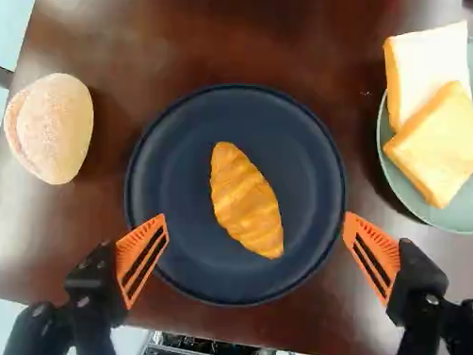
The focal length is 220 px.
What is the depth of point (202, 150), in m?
0.268
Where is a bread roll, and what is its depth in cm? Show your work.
Location: (50, 127)
Opposite edges: (35, 175), (61, 74)
Span in pixels = √((61 - 35)² + (175 - 74)²) = 104 px
True span ≈ 10.5 cm
Depth = focal length · true span / span in pixels = 220 · 10.5 / 104 = 22.2 cm
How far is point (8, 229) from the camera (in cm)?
25.2
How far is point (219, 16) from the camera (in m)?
0.274
